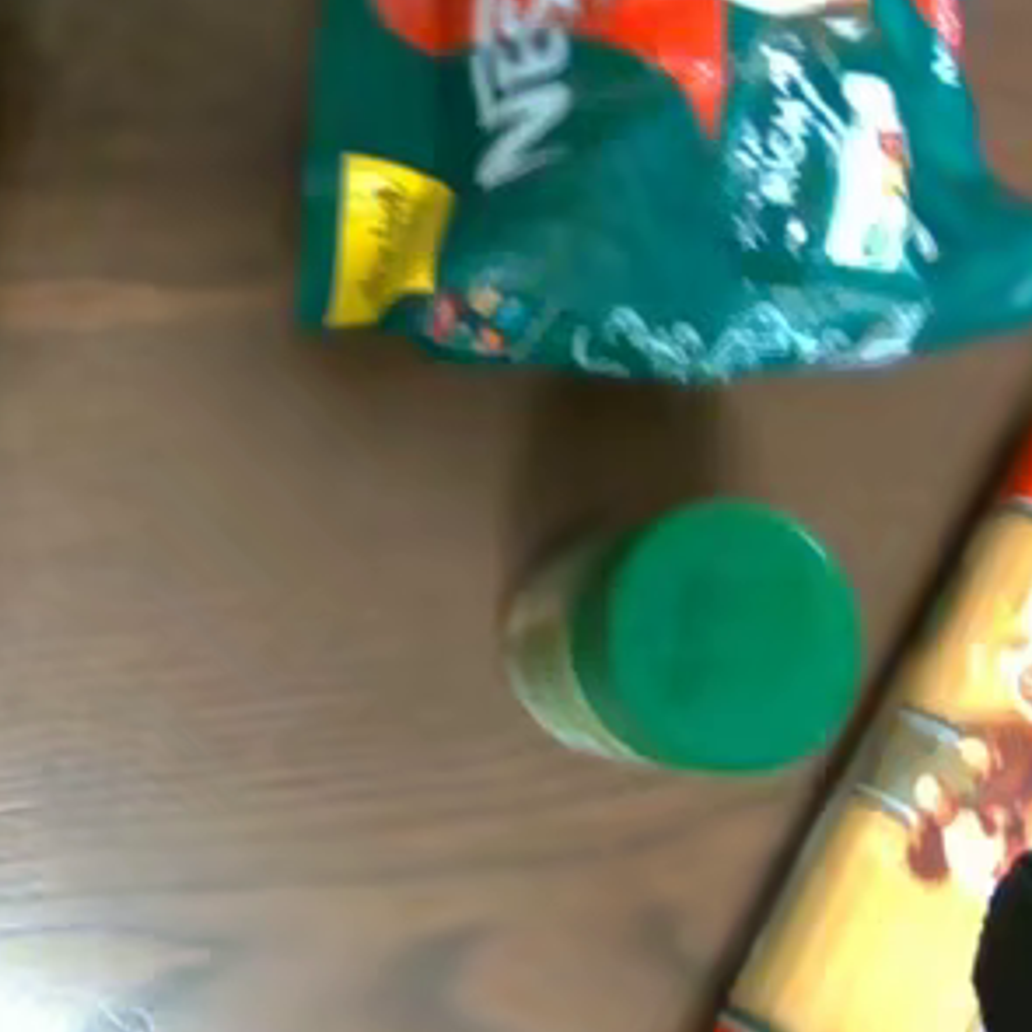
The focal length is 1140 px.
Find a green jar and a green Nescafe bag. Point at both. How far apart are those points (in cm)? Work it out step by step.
Green jar: pixel (683, 627), depth ≈ 26.8 cm
Green Nescafe bag: pixel (652, 183), depth ≈ 29.0 cm
Difference across the image ≈ 11.2 cm
Depth difference = 29.0 - 26.8 = 2.2 cm
Total distance = √(difference across the image² + depth difference²) = √(11.2² + 2.2²) = 11.4 cm
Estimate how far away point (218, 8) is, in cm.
35.3
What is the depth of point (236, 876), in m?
0.324
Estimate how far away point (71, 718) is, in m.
0.321
